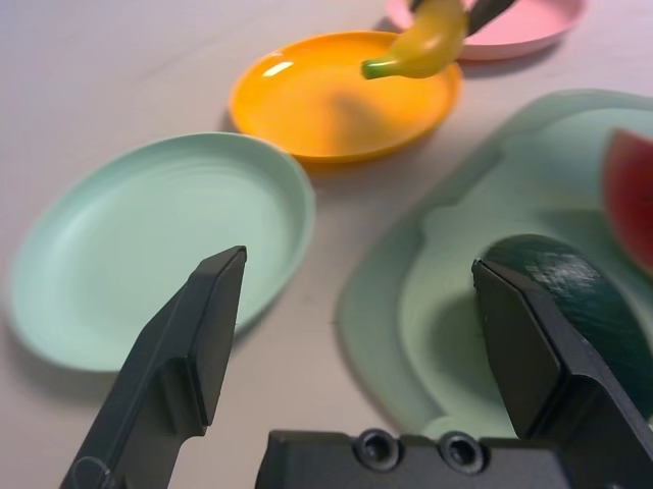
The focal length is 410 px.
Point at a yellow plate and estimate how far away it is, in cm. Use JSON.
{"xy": [327, 97], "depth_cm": 37.6}
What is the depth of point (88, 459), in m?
0.061
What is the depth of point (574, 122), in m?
0.309
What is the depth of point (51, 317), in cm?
24.4
